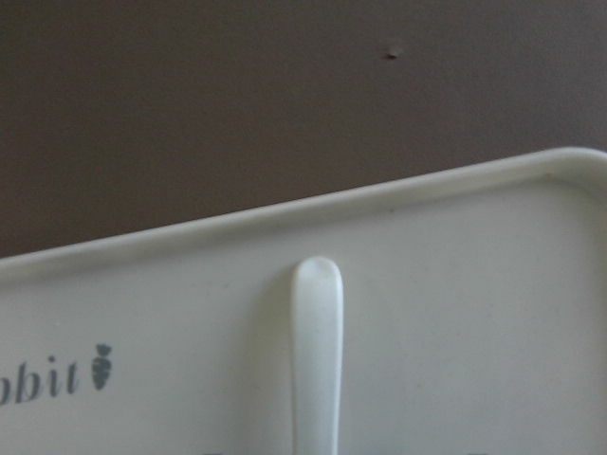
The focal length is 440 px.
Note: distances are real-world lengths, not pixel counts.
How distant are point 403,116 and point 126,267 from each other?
109 millimetres

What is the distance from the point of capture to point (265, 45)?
14.7 centimetres

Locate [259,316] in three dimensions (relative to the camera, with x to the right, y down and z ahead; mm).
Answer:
(-16, 32, 155)

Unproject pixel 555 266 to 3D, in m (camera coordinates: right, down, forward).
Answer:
(0.086, 0.014, 0.150)

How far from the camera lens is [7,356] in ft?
0.518

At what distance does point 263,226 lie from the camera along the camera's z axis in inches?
5.90

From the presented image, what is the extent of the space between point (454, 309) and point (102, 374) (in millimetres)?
127

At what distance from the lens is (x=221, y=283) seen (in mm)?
154

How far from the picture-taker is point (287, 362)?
156mm

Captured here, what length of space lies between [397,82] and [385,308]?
7.7cm

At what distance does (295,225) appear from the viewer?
0.494ft

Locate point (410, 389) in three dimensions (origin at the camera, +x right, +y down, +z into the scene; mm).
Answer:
(37, 58, 156)

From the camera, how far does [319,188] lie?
152mm

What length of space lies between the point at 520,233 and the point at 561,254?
0.016 metres

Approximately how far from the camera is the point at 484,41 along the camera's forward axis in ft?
0.477

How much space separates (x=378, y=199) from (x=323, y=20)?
63mm

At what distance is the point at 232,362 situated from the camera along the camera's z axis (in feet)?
0.513

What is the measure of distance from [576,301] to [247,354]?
0.381 ft
